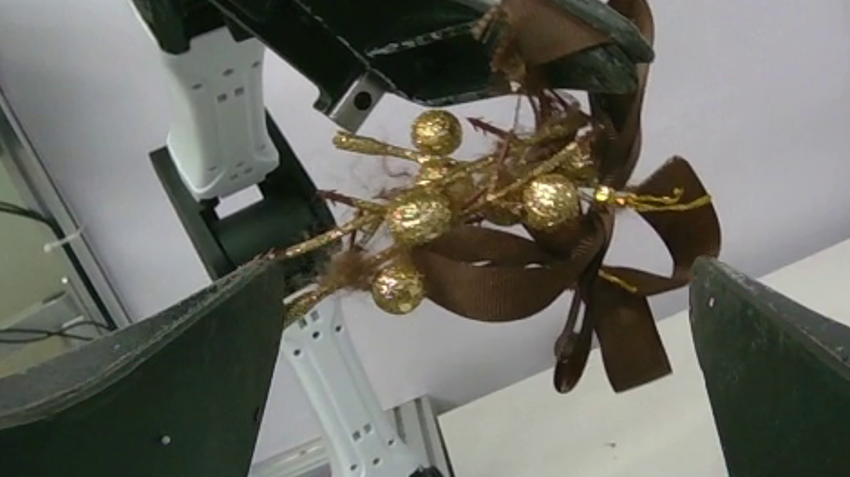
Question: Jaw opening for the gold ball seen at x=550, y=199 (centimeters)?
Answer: 1.2 centimeters

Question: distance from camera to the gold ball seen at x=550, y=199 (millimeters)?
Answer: 155 millimeters

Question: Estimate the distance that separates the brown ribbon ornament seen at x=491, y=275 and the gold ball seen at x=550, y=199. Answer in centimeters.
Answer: 2.3 centimeters

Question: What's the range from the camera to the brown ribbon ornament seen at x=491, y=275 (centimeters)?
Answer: 16.3 centimeters

